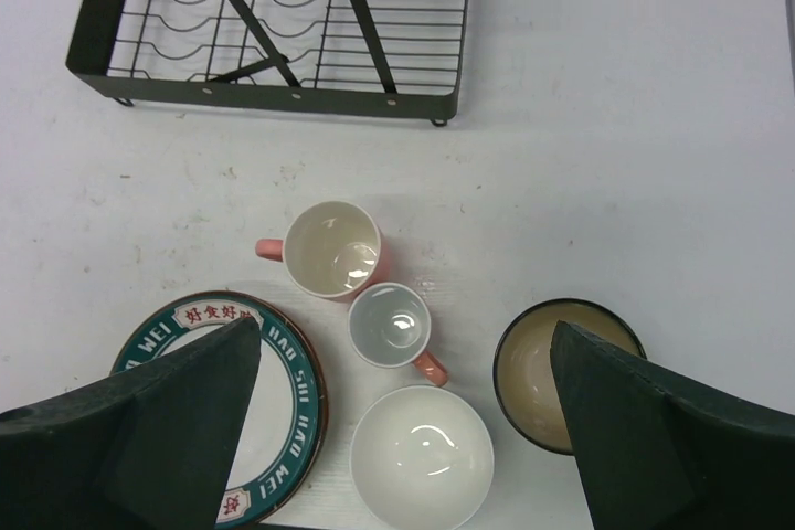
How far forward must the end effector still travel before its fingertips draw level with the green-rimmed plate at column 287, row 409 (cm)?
Around 9.5 cm to go.

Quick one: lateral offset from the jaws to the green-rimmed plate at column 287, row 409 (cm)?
It comes to 10.9 cm to the left.

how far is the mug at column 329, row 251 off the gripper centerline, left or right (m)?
0.073 m to the left, roughly.

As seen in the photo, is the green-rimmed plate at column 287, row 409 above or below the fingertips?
The green-rimmed plate at column 287, row 409 appears below the fingertips in the photo.

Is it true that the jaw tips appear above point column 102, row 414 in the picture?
Yes.

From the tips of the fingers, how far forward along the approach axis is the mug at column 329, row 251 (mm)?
210 mm from the fingertips.

